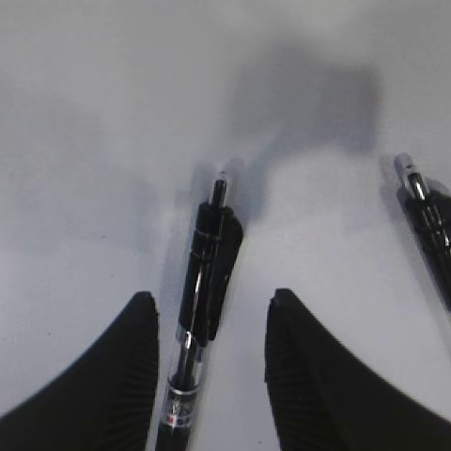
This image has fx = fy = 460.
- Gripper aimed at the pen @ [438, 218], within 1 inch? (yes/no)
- No
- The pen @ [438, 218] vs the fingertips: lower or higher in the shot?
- Higher
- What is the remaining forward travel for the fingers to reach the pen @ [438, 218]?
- Approx. 1.2 inches
